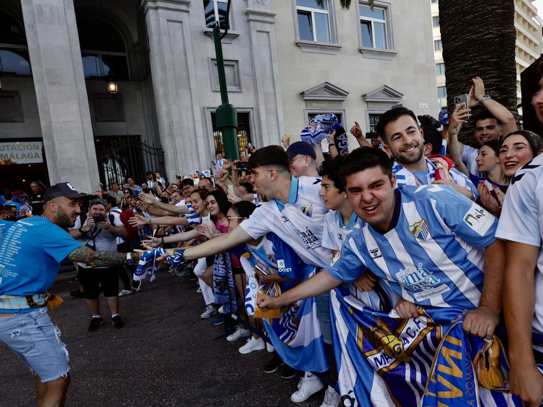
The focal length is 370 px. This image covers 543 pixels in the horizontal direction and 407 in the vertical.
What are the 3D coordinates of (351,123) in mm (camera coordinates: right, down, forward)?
(3930, -3905, 19073)

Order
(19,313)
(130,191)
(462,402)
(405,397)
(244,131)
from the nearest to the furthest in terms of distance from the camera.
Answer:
(462,402) < (405,397) < (19,313) < (130,191) < (244,131)

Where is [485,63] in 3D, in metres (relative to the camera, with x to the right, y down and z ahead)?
(3.03, -1.97, 5.58)

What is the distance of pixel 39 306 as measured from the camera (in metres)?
2.85

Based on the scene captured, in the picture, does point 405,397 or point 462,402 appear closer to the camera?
point 462,402

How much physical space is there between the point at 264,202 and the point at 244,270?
3.71 ft

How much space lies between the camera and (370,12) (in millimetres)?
20368

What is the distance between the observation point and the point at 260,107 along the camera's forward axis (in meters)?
16.7

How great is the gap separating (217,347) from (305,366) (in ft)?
5.51

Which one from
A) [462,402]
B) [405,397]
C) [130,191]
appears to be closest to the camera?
[462,402]

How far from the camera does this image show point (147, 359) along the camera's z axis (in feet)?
14.6

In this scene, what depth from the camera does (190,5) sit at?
49.9ft

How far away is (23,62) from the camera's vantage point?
16301 millimetres

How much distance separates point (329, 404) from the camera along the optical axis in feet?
10.0

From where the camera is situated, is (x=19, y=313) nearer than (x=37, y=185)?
Yes

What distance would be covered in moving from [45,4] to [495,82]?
1343 centimetres

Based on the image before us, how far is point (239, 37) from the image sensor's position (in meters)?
16.4

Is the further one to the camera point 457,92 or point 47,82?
point 47,82

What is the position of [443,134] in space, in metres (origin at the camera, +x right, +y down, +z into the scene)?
(2.09, -0.82, 4.70)

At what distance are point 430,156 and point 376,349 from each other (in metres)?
2.16

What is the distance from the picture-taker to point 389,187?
2.23m

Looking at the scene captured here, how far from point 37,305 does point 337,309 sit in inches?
91.4

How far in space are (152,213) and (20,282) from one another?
3.39 meters
